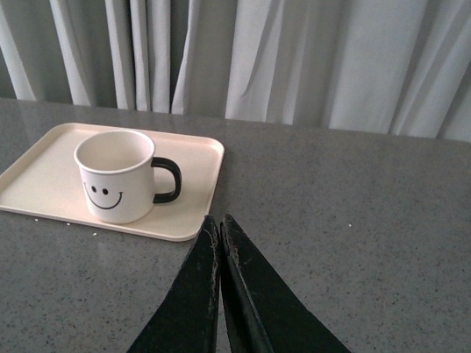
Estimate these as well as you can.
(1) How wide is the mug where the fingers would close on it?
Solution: 4.3 in wide.
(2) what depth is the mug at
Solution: Close to 18.3 in.
